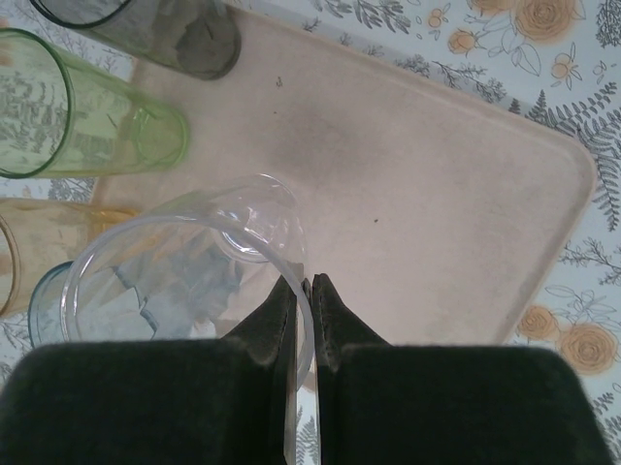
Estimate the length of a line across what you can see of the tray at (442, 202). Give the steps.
Real span ≈ 38.3 cm
Edge pixels: (137, 84), (548, 271)
Apparent span = √((548 - 137)² + (271 - 84)²) = 452 px
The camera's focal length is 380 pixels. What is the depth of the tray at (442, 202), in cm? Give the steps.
Depth = focal length × real span / apparent span = 380 × 38.3 / 452 = 32.2 cm
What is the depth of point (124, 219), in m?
0.34
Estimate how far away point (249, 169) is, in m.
0.33
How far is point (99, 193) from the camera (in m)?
0.37
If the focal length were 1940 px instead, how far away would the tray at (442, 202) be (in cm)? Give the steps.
Depth = focal length × real span / apparent span = 1940 × 38.3 / 452 = 164.4 cm
